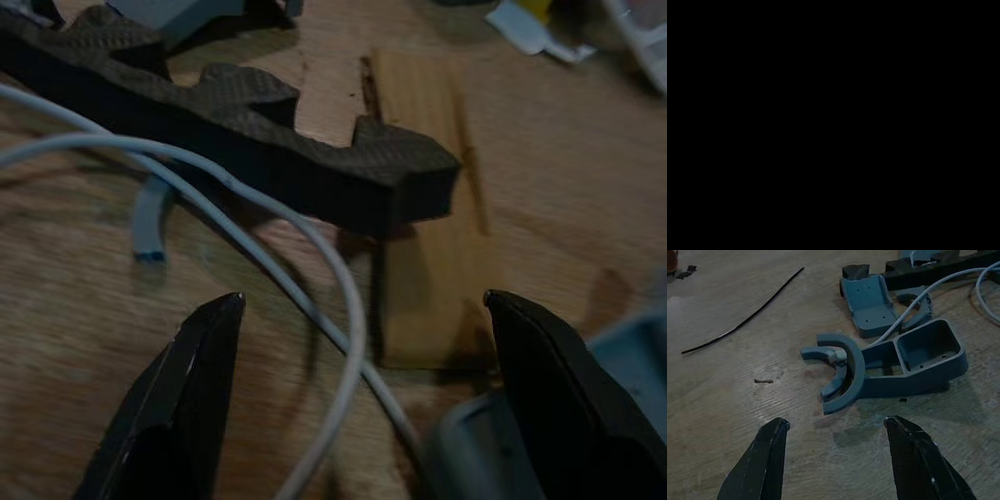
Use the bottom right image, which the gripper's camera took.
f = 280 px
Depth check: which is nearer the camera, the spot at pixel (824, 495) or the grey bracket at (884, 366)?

The spot at pixel (824, 495)

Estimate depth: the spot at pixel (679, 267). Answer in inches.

16.5 in

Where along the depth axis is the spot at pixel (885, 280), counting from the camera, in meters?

0.299 m

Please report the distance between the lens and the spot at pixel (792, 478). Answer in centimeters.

18.0 cm

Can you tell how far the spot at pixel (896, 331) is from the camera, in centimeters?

26.7 cm

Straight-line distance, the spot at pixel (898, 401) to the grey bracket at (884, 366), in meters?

0.037 m

